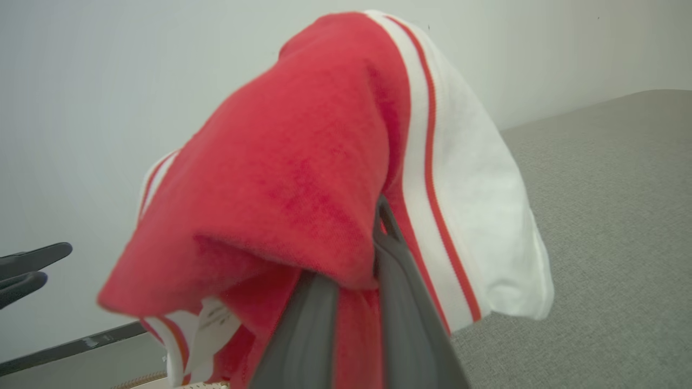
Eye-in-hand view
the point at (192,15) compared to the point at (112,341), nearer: point at (192,15)
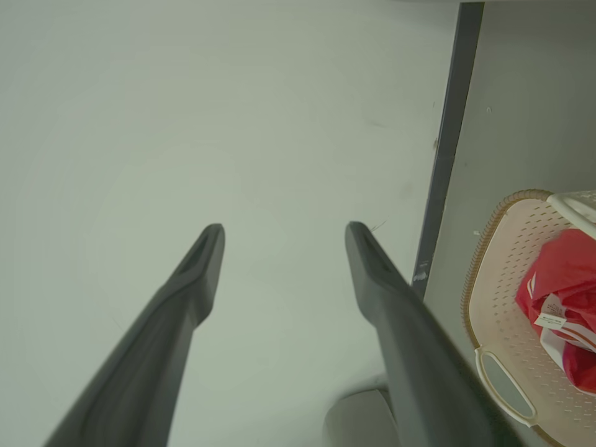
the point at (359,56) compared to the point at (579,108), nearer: point at (579,108)
